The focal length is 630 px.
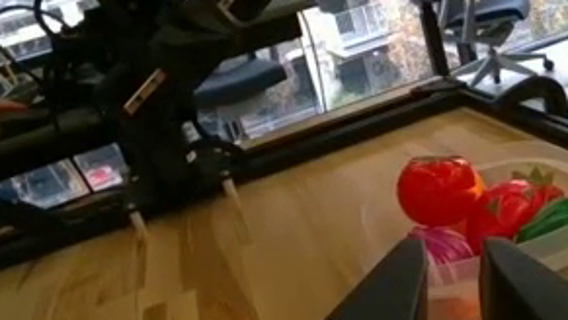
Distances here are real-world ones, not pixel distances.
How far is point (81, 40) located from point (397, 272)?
658 millimetres

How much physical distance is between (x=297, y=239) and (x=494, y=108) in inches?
11.32

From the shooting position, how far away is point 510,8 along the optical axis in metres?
3.35

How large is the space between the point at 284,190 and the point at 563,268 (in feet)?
1.28

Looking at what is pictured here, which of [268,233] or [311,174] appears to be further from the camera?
[311,174]

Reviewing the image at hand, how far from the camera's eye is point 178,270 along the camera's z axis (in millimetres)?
605

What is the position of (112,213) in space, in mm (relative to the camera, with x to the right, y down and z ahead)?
(-186, 60, 758)

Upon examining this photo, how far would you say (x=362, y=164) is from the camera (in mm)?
705

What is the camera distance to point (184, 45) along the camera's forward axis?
22.92 inches

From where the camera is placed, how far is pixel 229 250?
0.61 m

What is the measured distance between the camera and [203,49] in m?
0.58

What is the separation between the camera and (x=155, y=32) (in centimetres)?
62.3

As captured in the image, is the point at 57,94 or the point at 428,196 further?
the point at 57,94

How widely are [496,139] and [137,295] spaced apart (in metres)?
0.38

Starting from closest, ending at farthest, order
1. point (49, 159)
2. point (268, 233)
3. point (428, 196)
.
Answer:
point (428, 196) < point (268, 233) < point (49, 159)

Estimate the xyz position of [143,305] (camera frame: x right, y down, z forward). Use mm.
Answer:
(-113, 121, 560)

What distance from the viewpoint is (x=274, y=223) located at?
0.64 m

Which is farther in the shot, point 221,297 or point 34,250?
point 34,250

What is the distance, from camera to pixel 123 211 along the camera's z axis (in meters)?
0.76

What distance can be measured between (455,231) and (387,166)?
25.8 cm

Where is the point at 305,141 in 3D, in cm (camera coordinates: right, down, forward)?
(3.0, -2.3, 80.8)

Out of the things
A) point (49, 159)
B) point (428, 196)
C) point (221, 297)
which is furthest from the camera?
point (49, 159)
